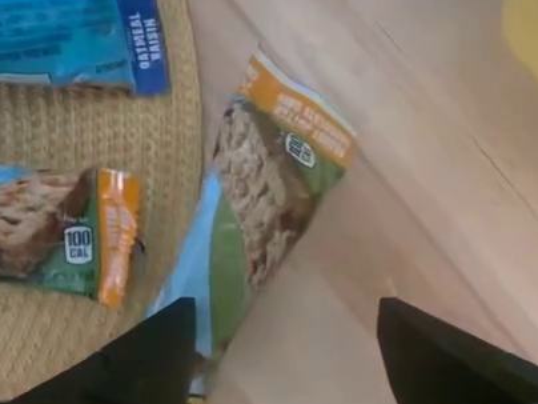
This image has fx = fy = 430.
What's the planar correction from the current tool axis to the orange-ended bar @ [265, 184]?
You'd move 0.6 centimeters left and 3.0 centimeters up.
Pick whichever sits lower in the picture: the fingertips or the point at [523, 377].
The point at [523, 377] is lower in the picture.
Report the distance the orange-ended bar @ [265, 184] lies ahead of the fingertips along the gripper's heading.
1.1 centimeters along the approach axis.
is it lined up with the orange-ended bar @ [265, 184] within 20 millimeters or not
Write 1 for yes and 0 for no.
0
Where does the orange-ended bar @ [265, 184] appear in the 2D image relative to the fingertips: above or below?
The orange-ended bar @ [265, 184] appears above the fingertips in the 2D image.
